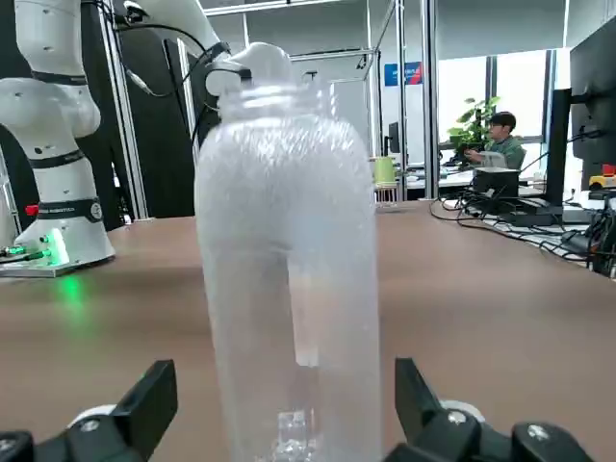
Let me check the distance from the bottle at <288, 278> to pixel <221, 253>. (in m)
Looks like 0.031 metres.

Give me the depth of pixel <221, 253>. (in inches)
Depth: 6.4 inches.

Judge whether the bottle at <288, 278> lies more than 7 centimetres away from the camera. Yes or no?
yes

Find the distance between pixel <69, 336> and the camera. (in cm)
It's roughly 48.7 centimetres from the lens.

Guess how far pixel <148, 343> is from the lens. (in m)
It's roughly 0.454 metres from the lens.

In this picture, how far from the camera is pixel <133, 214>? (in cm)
The depth is 155.3 centimetres.

